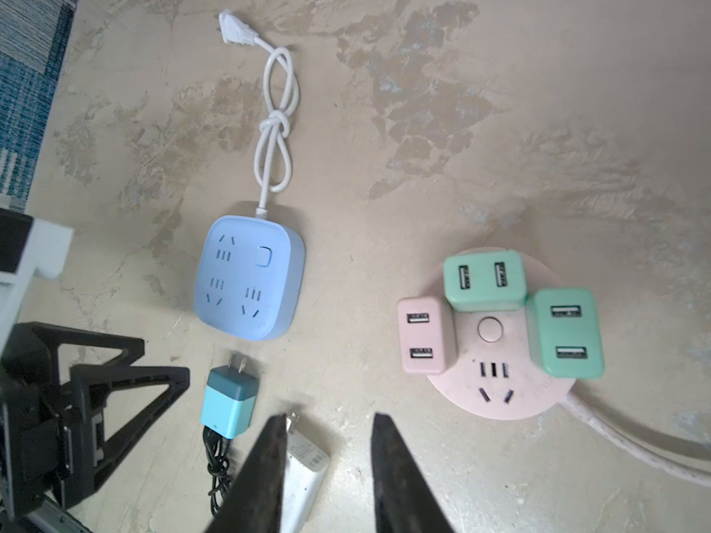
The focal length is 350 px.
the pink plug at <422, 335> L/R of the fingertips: right
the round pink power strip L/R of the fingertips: right
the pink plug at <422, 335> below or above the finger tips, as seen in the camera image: above
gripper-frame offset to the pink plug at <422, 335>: right by 0.05 metres, down by 0.04 metres, forward by 0.09 metres
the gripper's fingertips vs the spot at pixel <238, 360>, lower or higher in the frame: lower
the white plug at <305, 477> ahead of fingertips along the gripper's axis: 0.10 metres
